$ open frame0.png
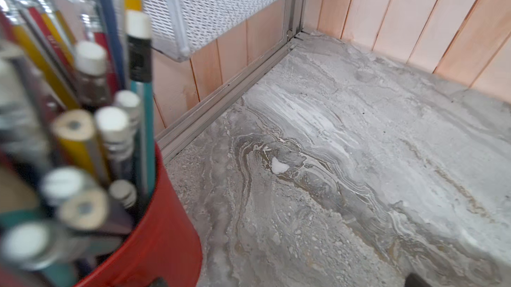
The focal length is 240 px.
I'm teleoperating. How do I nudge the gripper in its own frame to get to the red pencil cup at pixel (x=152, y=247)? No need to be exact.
6 centimeters left / 0 centimeters up / 2 centimeters forward.
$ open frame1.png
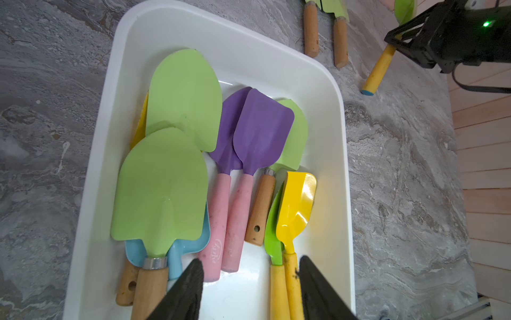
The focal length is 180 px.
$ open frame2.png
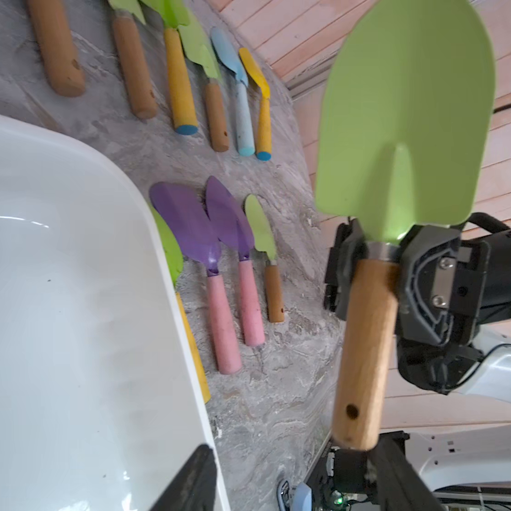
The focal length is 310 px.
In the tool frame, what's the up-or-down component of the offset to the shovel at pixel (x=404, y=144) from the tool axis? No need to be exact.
8 centimeters up.
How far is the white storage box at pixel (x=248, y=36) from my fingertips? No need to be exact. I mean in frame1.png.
20 centimeters.
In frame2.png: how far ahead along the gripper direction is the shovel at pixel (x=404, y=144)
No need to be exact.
8 centimeters.
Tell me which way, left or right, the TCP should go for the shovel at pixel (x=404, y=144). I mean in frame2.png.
Right.
